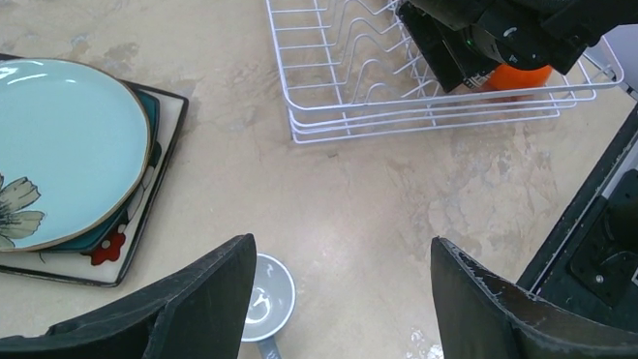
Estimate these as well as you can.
> Determine the axial distance between the fingertips and the teal plate at (47, 124). I need it in metres.
Estimated 0.224 meters.
> Determine the axial distance between the fingertips and the dish rack at (361, 88). I need it in metres.
Estimated 0.364 meters.
> Determine the axial distance between the fingertips and the square flower-patterned plate at (96, 267). I need it in metres.
Estimated 0.107 meters.
> Which way should I jog the tool to line it up with the teal plate at (47, 124), left or right?
Left, I think.
> My fingers vs the dish rack at (361, 88): how far apart, left to right? I need it in metres.
From here, 0.006 meters right.
